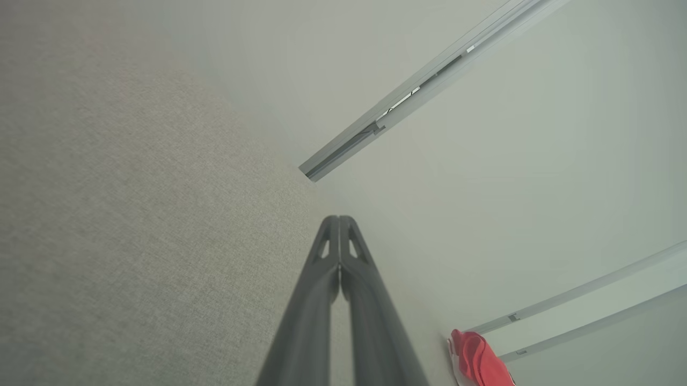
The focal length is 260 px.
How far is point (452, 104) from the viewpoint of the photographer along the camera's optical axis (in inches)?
26.11

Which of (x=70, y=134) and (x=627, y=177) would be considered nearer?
(x=70, y=134)

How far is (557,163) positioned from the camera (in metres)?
0.74

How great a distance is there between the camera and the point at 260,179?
1.043 ft

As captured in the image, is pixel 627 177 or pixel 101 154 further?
pixel 627 177

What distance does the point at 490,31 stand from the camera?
1.883ft

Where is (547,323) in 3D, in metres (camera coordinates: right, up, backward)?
(0.809, -0.474, -1.020)

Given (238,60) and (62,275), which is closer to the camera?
(62,275)

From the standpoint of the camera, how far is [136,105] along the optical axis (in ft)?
0.74

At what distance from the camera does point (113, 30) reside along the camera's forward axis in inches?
10.13

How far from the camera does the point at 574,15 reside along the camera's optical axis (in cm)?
55.6

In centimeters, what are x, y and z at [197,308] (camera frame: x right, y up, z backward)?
(-9.8, -7.0, -17.3)

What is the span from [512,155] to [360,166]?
1.401 ft

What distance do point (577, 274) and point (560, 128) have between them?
2.028 feet

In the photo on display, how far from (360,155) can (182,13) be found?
521 millimetres

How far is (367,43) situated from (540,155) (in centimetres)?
56.7

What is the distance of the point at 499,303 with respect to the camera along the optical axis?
3.442 feet

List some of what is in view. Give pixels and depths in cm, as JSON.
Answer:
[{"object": "garment", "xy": [478, 359], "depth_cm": 47.5}]
